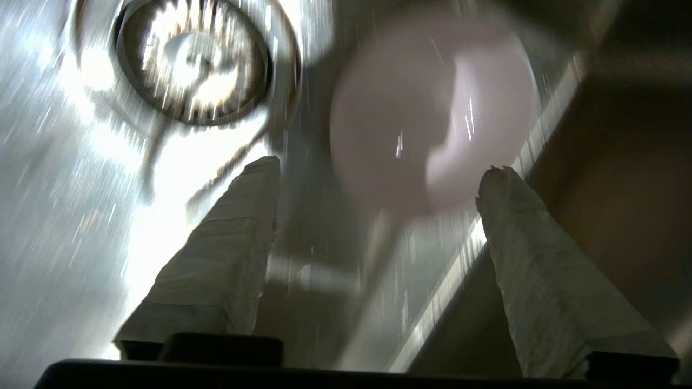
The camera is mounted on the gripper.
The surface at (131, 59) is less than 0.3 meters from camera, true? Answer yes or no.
yes
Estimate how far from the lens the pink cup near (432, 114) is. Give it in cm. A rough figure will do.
24
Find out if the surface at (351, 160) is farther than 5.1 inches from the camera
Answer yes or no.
yes
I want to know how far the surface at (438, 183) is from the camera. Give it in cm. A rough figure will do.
26
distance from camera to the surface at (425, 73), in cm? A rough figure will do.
23
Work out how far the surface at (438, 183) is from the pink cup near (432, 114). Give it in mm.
53
